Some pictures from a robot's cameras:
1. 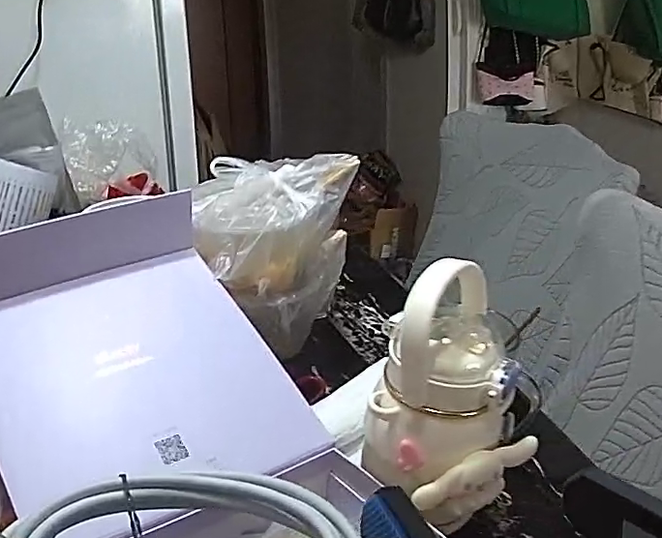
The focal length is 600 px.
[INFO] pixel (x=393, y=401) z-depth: 377 mm
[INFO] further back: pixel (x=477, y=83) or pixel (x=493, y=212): pixel (x=477, y=83)
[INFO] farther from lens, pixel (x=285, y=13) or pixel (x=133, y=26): pixel (x=285, y=13)
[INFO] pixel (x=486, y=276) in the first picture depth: 959 mm
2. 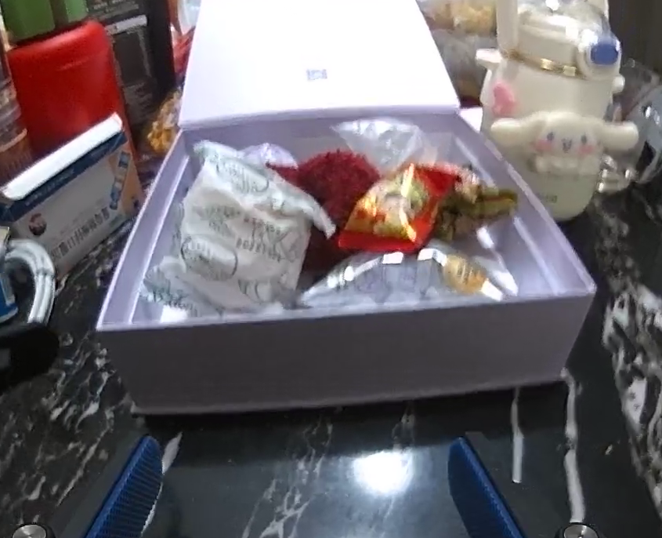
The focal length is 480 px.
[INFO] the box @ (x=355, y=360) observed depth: 205 mm
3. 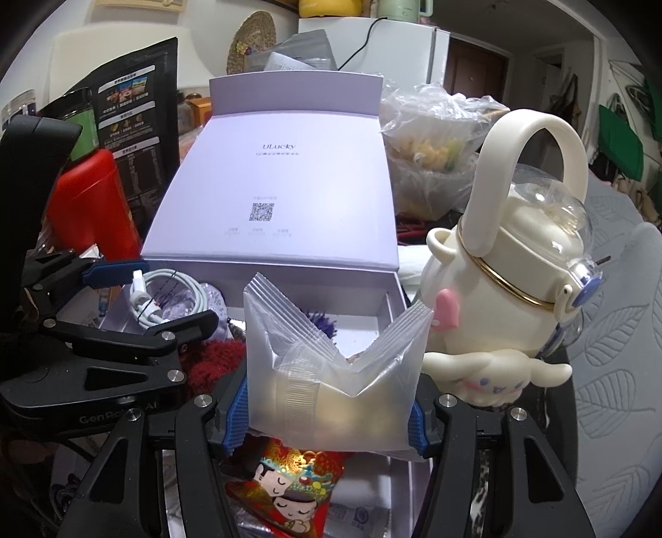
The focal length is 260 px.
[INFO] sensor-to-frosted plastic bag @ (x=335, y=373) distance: 80 mm
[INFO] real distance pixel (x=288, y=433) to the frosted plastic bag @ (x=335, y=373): 28 mm
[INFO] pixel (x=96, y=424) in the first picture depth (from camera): 365 mm
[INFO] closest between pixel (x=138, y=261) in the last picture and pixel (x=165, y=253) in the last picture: pixel (x=138, y=261) in the last picture
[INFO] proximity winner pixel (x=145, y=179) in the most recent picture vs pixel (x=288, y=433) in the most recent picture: pixel (x=288, y=433) in the most recent picture
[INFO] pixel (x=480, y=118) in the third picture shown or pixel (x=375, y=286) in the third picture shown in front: pixel (x=375, y=286) in the third picture shown
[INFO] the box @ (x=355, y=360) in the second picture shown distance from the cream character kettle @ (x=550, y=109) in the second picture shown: 203 mm
